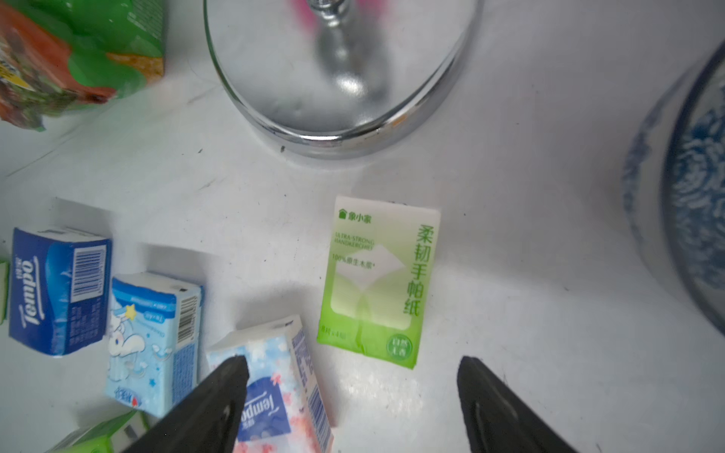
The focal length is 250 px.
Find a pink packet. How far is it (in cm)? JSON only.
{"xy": [274, 392], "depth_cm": 13.8}
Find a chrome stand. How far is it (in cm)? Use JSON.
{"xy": [338, 117], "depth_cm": 13.3}
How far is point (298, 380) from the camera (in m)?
0.138
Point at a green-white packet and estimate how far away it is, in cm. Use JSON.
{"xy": [377, 282], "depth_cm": 12.3}
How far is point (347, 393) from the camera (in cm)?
15.8
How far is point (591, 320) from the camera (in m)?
0.131
